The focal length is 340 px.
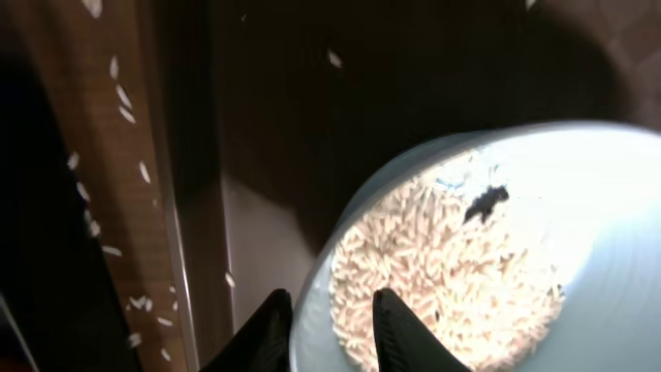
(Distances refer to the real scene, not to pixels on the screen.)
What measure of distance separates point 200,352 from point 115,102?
10.7 cm

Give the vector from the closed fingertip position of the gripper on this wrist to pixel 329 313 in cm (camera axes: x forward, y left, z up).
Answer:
(2.7, 0.0, -1.3)

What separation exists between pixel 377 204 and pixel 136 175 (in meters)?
0.085

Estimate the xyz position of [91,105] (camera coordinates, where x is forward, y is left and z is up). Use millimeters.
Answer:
(110, 80, 27)

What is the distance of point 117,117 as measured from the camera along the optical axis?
111 millimetres

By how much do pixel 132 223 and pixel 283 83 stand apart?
78 millimetres

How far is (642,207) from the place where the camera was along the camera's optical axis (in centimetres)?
11.0

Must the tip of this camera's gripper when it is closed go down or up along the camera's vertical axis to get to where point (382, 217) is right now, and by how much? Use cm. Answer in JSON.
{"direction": "up", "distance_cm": 2.3}

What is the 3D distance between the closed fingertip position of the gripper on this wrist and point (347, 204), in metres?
0.039

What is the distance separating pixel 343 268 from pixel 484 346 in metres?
0.069

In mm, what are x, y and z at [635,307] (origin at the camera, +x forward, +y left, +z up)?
(115, -105, -42)

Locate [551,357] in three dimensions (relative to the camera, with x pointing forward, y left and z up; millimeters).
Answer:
(131, -86, -67)

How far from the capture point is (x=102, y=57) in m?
0.105

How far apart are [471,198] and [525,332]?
2.48 inches

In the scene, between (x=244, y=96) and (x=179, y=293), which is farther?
(x=179, y=293)

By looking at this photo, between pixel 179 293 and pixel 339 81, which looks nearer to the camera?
pixel 339 81

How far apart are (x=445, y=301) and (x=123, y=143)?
129 mm

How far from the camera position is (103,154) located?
116 millimetres

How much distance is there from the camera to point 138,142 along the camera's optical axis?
0.376ft

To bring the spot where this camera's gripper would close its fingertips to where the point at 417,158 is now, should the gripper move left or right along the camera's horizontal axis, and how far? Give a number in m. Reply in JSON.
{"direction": "right", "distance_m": 0.029}

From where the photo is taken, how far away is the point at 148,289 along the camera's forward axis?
0.444ft

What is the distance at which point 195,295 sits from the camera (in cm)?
13.6

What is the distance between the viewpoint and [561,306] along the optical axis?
130 mm

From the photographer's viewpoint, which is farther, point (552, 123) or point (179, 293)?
point (179, 293)

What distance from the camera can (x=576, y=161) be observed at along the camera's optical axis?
0.356 feet
